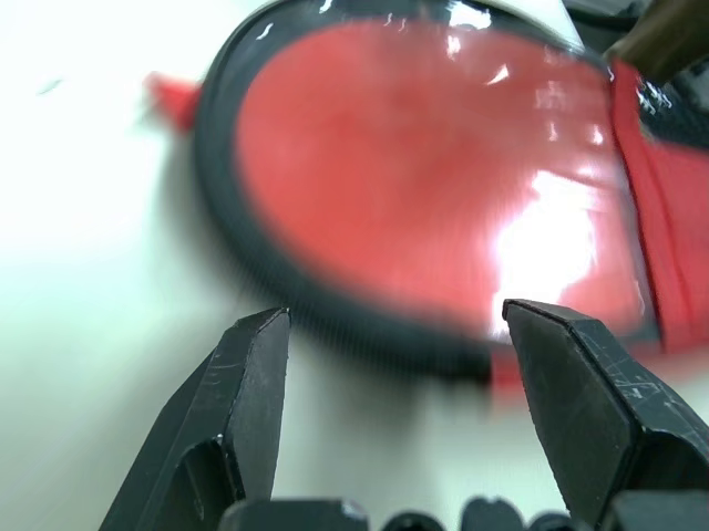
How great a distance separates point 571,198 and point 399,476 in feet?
0.375

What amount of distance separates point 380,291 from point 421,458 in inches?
1.68

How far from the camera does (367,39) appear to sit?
18.3cm

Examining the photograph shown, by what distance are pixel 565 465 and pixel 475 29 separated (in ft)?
0.656

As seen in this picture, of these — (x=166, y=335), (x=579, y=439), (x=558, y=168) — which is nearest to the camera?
(x=579, y=439)

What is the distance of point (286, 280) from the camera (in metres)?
0.116

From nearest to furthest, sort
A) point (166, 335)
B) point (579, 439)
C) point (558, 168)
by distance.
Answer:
1. point (579, 439)
2. point (166, 335)
3. point (558, 168)

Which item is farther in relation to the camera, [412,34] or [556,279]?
[412,34]

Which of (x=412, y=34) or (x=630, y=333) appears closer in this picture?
(x=630, y=333)

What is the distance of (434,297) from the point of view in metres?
0.120

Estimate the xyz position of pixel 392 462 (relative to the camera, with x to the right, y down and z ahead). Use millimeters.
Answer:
(9, 47, 104)

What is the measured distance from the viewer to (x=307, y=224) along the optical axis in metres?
0.122

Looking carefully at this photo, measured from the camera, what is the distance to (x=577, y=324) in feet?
0.258

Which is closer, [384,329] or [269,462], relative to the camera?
[269,462]

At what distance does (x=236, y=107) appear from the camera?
140 millimetres

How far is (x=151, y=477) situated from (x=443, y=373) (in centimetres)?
7.5

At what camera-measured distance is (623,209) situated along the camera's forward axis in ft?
0.520

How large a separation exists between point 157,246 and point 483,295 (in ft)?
0.302

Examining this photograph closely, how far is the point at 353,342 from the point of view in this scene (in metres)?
0.114

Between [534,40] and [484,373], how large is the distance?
0.178 metres

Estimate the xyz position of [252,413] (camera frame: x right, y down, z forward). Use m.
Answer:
(-0.017, 0.024, 0.071)

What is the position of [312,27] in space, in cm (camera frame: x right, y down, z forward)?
(-1.7, -9.8, 17.6)

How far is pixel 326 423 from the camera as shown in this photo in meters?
0.106
